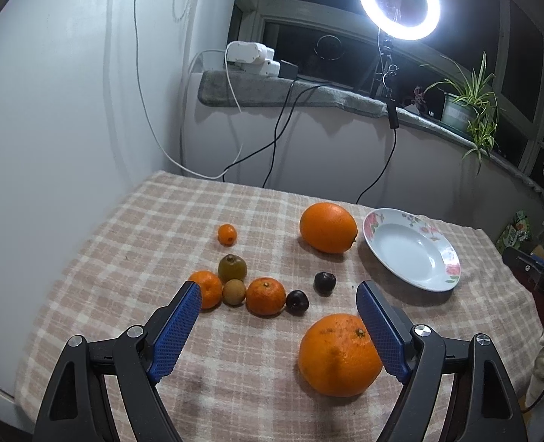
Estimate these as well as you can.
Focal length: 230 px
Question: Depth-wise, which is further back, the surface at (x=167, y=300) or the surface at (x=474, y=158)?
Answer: surface at (x=474, y=158)

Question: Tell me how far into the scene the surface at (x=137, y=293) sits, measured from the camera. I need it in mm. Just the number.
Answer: 209

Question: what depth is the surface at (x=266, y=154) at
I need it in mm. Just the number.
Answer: 548

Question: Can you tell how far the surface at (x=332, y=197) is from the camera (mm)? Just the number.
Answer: 601

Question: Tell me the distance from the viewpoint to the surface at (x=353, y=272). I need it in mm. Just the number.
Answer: 286

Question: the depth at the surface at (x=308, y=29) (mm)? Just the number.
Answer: 897

